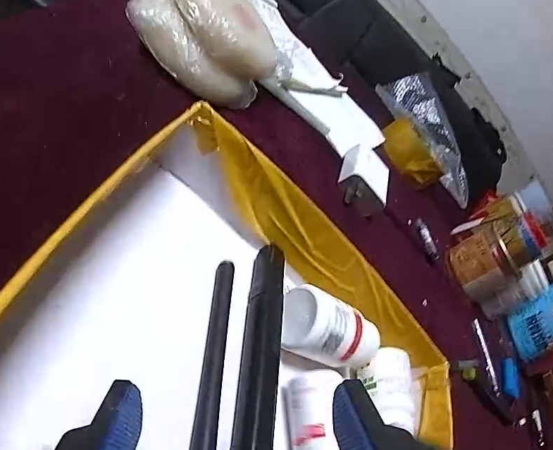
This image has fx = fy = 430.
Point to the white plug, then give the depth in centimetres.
[363, 175], 38 cm
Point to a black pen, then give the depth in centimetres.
[205, 422], 15 cm
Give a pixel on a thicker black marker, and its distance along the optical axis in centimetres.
[254, 393], 17 cm
